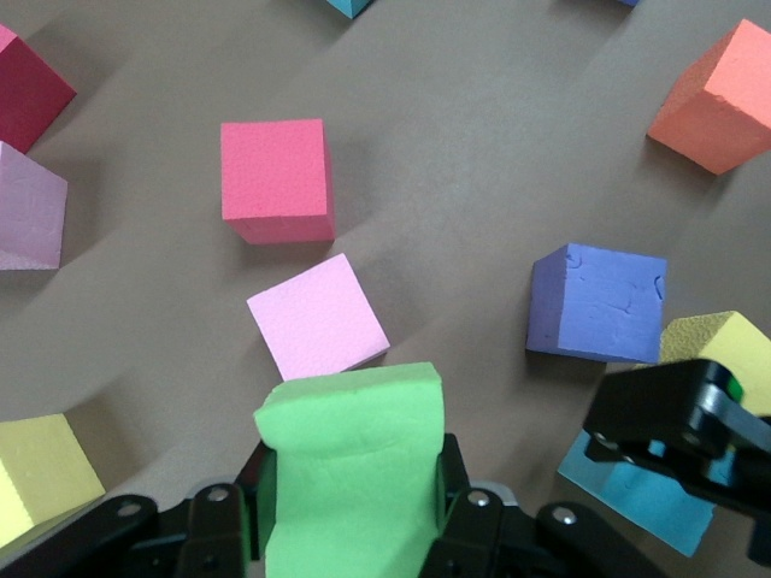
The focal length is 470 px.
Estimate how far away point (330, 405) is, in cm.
13.8
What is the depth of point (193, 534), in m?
0.10
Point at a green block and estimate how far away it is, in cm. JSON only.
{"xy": [354, 436], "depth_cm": 13.8}
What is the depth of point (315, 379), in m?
0.16
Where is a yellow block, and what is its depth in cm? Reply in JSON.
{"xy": [49, 478], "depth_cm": 26.2}
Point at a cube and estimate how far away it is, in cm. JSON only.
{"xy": [598, 298], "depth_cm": 26.7}
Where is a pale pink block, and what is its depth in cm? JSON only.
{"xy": [317, 322], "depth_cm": 25.8}
